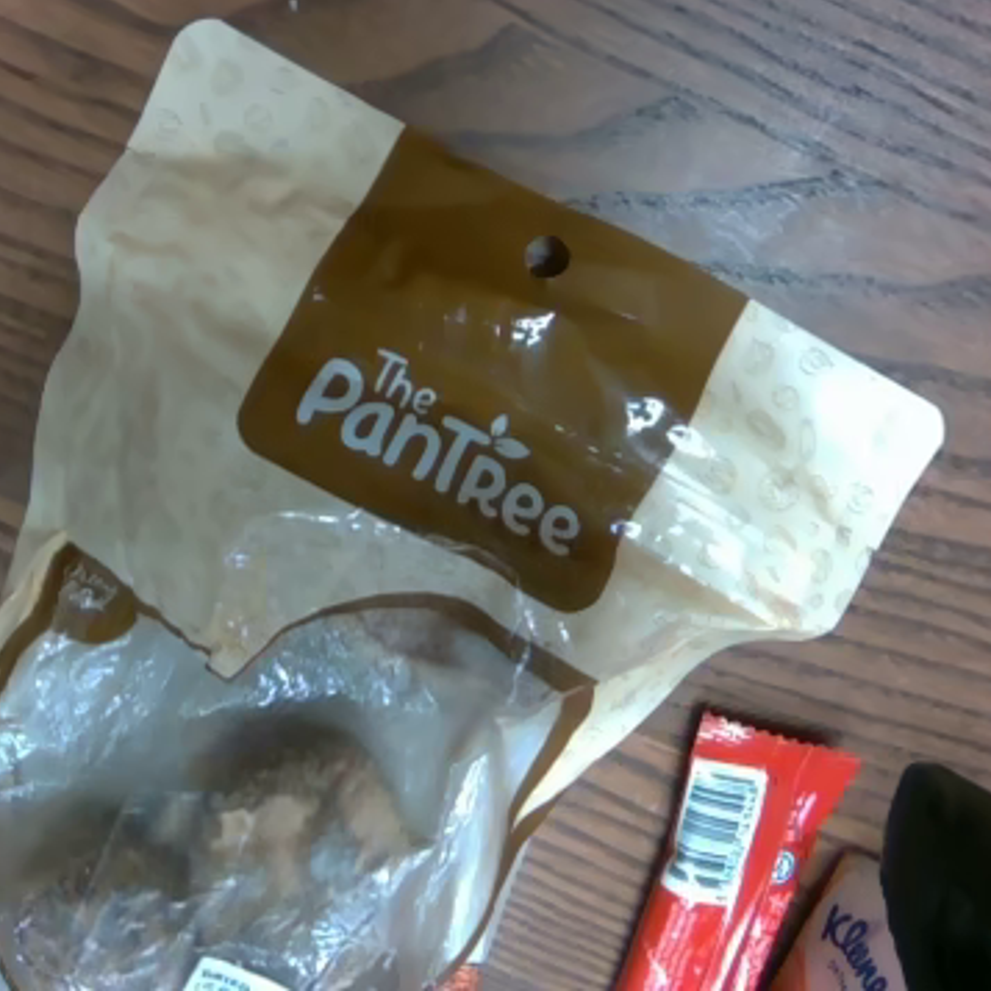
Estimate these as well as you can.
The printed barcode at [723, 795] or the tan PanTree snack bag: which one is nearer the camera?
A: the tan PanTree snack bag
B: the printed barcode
A
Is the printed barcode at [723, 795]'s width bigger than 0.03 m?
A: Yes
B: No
B
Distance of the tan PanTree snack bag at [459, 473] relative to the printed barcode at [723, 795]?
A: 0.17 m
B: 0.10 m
B
